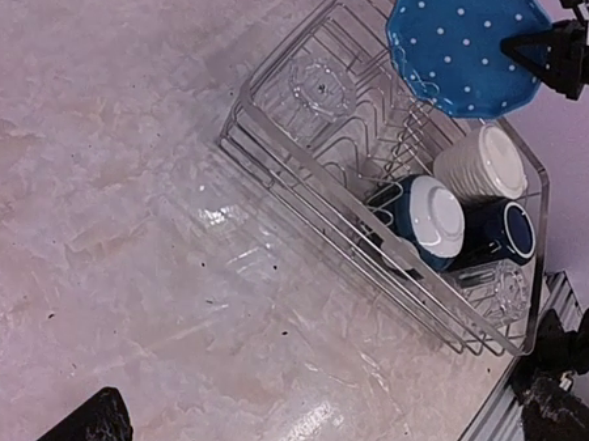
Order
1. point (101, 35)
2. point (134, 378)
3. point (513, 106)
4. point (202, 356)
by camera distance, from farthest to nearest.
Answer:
point (513, 106), point (101, 35), point (202, 356), point (134, 378)

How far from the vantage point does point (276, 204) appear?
1.495 feet

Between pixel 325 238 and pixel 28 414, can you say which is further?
pixel 325 238

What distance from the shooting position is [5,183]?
1.025 ft

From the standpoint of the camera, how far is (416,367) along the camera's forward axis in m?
0.492

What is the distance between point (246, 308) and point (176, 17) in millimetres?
311

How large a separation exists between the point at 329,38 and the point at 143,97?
293 millimetres

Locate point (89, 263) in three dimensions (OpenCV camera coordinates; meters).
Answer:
(-0.159, 0.035, 0.336)

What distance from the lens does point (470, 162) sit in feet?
1.717

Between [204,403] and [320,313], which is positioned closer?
[204,403]

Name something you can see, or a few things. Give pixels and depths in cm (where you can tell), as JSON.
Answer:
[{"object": "held plate", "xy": [462, 34], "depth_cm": 45.7}, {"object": "rack", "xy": [292, 165]}]

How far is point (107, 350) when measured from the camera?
0.323 metres

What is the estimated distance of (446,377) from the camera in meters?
0.514

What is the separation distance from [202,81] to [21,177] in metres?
0.207

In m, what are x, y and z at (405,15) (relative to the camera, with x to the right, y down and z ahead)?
(0.123, -0.230, 0.473)

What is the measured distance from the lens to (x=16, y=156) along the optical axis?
0.323 meters

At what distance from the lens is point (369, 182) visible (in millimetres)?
539

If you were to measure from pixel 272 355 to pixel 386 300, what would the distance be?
0.157m
